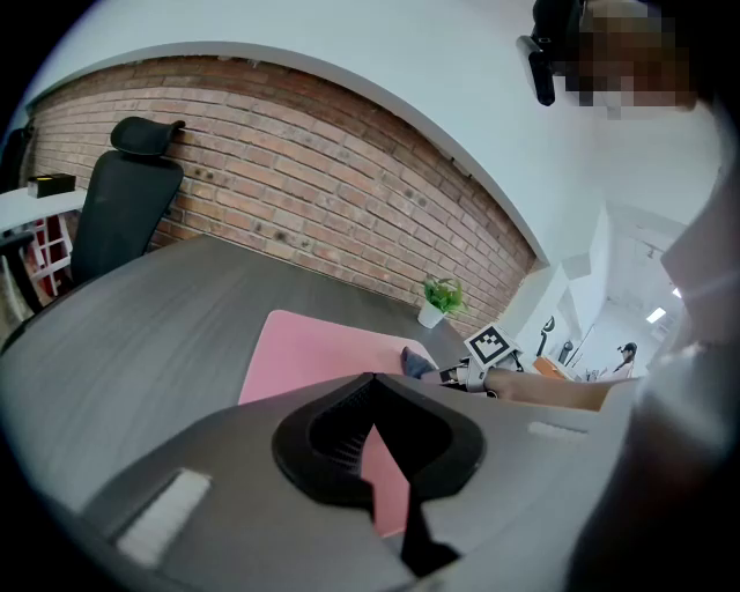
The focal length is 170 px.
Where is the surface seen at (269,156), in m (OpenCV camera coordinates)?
(-0.356, -0.471, 0.467)

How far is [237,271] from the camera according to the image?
0.42 meters

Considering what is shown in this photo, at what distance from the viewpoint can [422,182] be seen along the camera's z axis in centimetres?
63.6

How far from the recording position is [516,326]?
1056mm

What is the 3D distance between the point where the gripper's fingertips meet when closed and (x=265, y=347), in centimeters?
24.9

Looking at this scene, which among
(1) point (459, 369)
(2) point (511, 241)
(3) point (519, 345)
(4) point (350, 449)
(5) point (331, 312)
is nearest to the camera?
(4) point (350, 449)

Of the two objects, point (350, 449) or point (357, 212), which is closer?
point (350, 449)

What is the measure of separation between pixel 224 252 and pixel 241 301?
280 millimetres

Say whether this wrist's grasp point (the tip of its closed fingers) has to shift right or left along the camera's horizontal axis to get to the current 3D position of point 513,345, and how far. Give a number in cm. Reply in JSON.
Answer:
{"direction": "right", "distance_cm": 22.4}

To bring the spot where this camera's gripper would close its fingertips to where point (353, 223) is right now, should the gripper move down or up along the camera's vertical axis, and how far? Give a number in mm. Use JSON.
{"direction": "up", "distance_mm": 315}

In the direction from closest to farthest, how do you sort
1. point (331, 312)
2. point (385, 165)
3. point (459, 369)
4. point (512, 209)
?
point (459, 369), point (331, 312), point (385, 165), point (512, 209)

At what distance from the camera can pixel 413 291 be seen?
0.85 m

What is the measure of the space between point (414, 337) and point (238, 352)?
499 millimetres

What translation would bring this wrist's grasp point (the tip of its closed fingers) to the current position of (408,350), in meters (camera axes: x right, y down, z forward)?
(0.082, 0.092, 0.298)

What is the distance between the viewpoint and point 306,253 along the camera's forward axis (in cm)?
64.9

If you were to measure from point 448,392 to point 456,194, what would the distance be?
0.86 m

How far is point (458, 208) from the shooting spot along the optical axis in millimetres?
723

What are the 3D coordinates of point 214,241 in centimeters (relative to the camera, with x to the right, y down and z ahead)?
(-56.7, -18.1, 48.9)

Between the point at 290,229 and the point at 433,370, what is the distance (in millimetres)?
642

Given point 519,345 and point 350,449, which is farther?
point 519,345

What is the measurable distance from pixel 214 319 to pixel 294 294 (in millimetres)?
228

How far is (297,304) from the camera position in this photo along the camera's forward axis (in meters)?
0.43

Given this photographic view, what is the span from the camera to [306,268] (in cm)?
67.2

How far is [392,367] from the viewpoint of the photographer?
1.243 ft

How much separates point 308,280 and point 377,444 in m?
0.52

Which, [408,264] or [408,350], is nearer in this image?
[408,350]

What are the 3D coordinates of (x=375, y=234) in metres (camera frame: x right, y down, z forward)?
(0.014, -0.232, 0.685)
